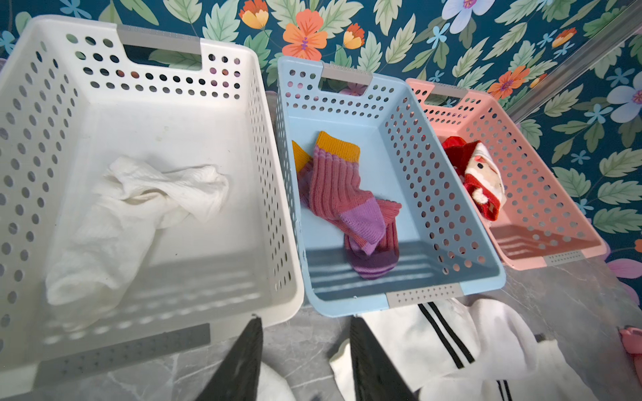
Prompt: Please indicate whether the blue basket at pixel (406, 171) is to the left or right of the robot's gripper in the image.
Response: Right

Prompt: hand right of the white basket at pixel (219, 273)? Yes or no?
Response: Yes

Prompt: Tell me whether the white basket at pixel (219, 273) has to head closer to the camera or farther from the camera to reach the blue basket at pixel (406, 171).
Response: Farther

